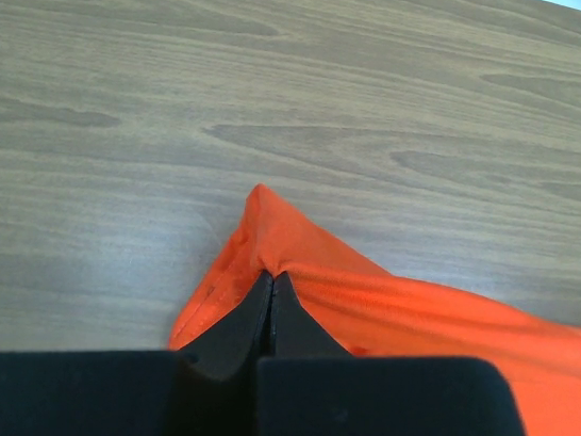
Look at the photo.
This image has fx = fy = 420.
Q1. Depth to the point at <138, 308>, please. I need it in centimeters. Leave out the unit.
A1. 24.0

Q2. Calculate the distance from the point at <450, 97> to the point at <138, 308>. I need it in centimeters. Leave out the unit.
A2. 24.6

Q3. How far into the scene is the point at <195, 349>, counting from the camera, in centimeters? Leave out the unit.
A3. 8.0

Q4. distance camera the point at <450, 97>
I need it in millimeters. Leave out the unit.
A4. 289

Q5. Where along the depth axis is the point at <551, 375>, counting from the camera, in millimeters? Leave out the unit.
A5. 272

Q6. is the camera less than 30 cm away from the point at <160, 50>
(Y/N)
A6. Y

